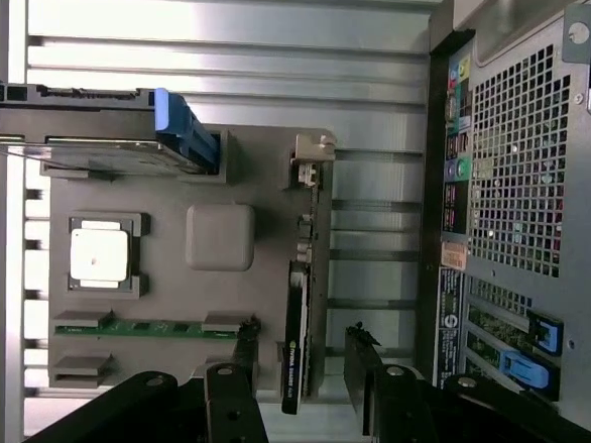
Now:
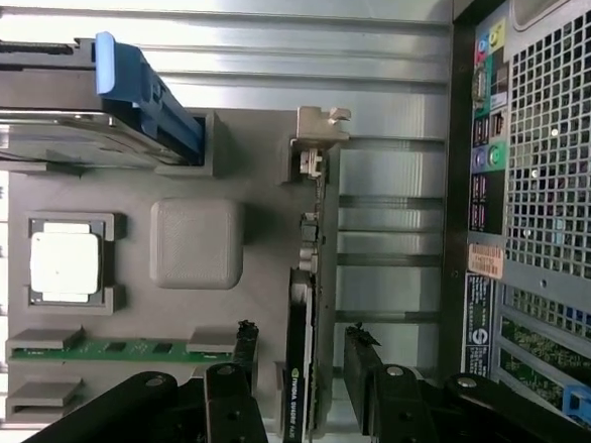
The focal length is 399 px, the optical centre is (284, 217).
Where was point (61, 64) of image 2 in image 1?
[127, 106]
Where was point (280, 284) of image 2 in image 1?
[281, 273]
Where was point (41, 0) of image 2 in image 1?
[80, 31]
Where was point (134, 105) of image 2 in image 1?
[177, 136]
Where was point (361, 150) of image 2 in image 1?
[351, 161]
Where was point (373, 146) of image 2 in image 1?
[362, 158]
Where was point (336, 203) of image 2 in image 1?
[329, 206]
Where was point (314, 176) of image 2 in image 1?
[309, 185]
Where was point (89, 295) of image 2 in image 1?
[119, 282]
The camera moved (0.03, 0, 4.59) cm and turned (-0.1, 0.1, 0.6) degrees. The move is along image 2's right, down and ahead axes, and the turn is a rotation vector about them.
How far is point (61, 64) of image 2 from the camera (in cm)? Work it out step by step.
Match in image 1: (127, 106)
Lens distortion: small
Without the rotation = (127, 106) rotated by (0.1, -0.1, -0.6) degrees = (125, 107)
Disparity in x = 125 - 61 = 64 px
Pixels from centre = 125 - 284 = -159 px
Depth = (focal length × move right - pixels from centre × move ahead) / disparity = (399 × 0.03 - (-159) × 4.59) / 64 = (11.97 - (-729.81)) / 64 = 741.78 / 64 = 11.6 cm
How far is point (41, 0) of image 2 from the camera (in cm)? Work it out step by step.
Match in image 1: (80, 31)
Lens distortion: small
Without the rotation = (80, 31) rotated by (0.1, -0.1, -0.6) degrees = (77, 32)
Disparity in x = 77 - 41 = 36 px
Pixels from centre = 77 - 284 = -207 px
Depth = (focal length × move right - pixels from centre × move ahead) / disparity = (399 × 0.03 - (-207) × 4.59) / 36 = (11.97 - (-950.13)) / 36 = 962.1 / 36 = 26.7 cm
